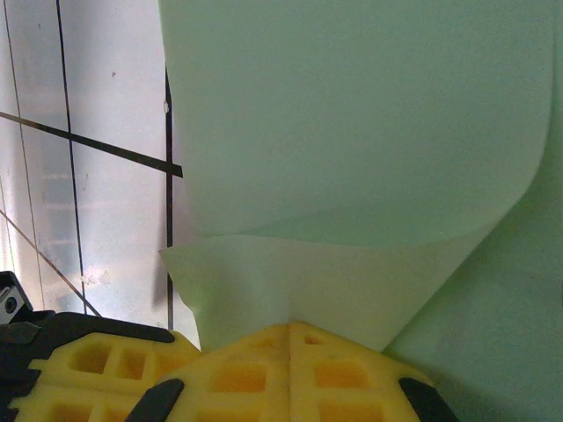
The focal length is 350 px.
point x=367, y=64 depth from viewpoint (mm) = 68
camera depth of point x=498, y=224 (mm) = 58
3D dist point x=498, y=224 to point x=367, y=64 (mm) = 38
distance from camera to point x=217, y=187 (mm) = 106
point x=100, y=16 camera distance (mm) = 140
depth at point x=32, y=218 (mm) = 268
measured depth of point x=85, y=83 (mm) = 161
